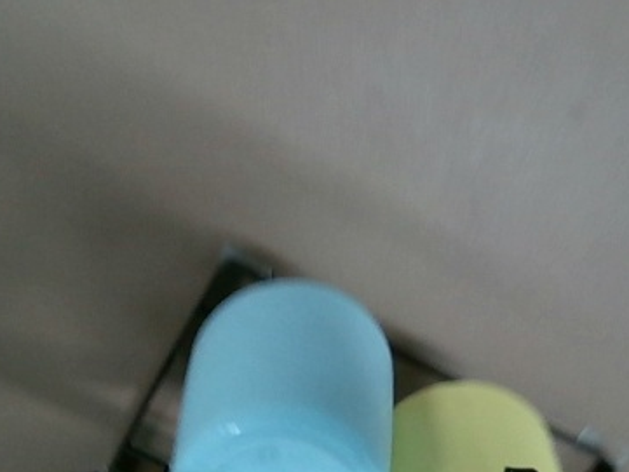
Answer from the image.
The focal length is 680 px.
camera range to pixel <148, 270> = 32.6 cm
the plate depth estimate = plate not visible
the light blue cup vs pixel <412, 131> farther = pixel <412, 131>
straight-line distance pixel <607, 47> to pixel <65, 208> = 26.6 cm
